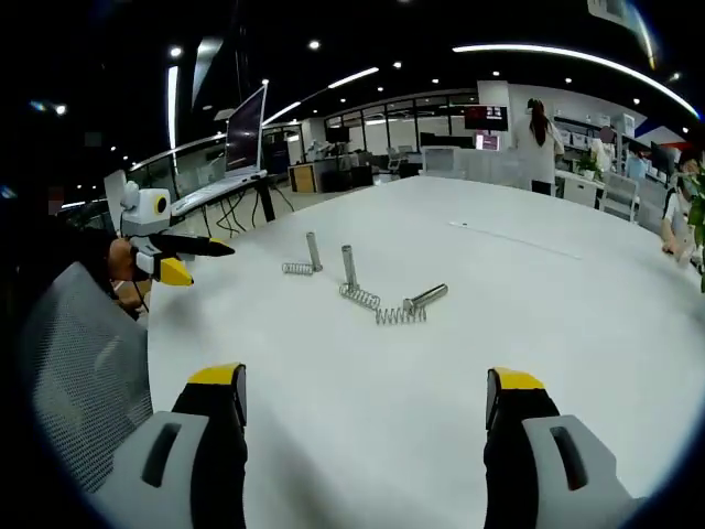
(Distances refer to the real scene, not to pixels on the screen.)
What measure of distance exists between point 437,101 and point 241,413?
6.637m

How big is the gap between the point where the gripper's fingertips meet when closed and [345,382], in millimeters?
62

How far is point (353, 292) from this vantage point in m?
0.279

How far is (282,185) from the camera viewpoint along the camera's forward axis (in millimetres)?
6026

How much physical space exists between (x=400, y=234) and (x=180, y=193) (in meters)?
6.635

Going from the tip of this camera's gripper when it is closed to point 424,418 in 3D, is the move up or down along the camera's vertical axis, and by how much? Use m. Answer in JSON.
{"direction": "down", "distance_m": 0.045}

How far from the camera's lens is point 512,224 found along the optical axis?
1.457 feet

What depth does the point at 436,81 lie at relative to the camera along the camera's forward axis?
4.156 meters

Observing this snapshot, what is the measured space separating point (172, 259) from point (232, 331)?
0.112 m

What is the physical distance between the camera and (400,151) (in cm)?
541.7

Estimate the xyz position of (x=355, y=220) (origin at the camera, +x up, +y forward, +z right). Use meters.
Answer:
(0.114, 0.541, -0.016)

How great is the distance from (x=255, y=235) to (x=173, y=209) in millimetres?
231

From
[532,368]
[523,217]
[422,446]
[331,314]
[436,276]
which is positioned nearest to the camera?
[422,446]

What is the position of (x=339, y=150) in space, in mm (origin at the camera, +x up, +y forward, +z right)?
(2840, 5052, -527)

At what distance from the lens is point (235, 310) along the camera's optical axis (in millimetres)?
277

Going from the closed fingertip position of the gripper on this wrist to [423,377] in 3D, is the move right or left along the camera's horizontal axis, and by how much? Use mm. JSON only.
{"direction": "right", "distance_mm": 46}

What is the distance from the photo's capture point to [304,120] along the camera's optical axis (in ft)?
17.421

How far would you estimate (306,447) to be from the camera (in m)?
0.125

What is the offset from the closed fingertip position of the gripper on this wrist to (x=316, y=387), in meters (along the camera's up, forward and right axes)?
(-0.036, 0.048, -0.041)

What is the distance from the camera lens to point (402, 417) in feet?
0.468

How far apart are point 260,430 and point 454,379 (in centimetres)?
15.9

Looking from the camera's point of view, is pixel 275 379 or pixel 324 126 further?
pixel 324 126

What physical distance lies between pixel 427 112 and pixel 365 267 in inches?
248.29

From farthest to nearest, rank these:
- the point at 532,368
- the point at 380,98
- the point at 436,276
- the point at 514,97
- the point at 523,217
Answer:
the point at 380,98 > the point at 514,97 > the point at 523,217 > the point at 436,276 > the point at 532,368

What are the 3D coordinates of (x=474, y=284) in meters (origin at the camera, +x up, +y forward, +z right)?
(-0.020, 0.273, 0.143)

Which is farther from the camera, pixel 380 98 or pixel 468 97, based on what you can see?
pixel 380 98

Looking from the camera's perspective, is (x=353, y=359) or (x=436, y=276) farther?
(x=436, y=276)
